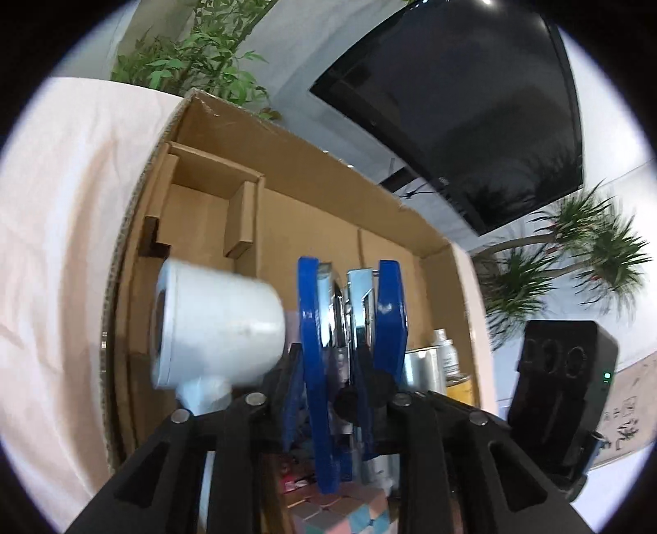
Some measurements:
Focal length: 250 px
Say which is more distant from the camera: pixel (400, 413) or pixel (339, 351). pixel (339, 351)
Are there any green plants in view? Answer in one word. Yes
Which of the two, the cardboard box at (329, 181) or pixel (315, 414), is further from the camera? cardboard box at (329, 181)
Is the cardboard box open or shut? The cardboard box is open.
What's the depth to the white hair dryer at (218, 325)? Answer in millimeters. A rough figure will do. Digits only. 93
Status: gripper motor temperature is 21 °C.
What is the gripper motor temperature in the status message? 21 °C
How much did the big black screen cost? The photo doesn't show what the screen cost, so I can't tell.
